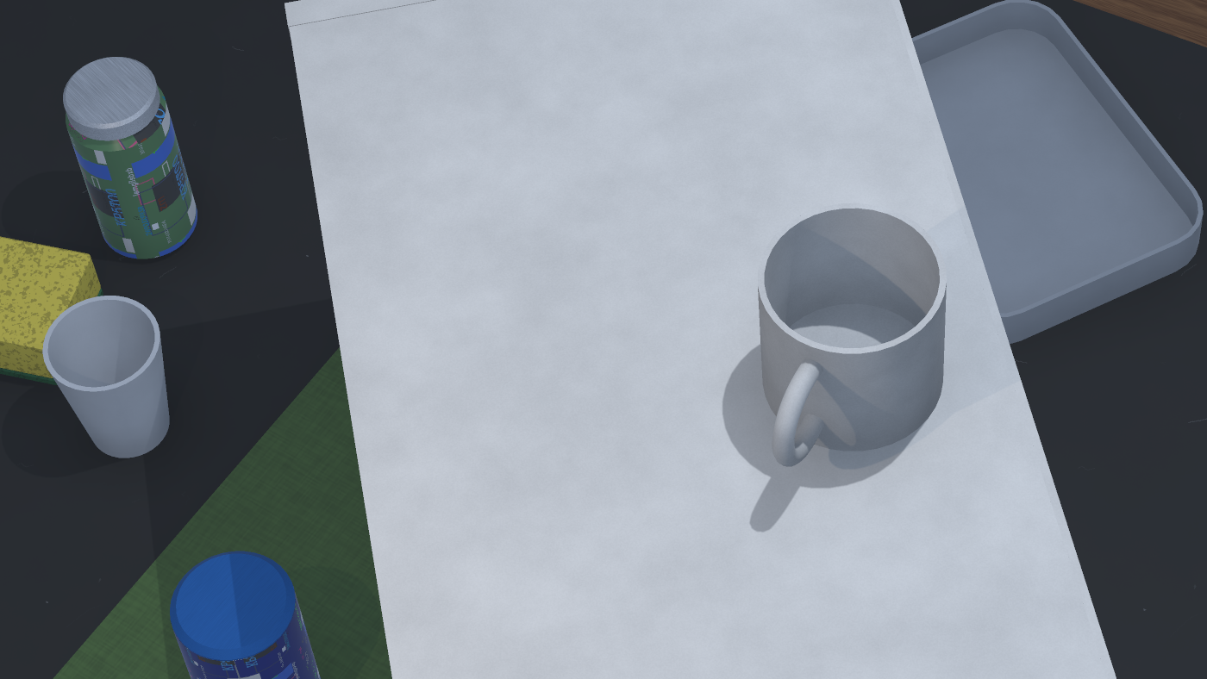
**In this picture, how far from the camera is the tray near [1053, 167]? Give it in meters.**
1.88

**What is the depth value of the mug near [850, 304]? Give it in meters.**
1.44

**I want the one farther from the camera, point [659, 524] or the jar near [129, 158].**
jar near [129, 158]

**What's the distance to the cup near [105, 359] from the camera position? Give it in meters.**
1.80

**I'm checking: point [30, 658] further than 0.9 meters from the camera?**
yes

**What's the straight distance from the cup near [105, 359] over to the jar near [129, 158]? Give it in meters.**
0.12

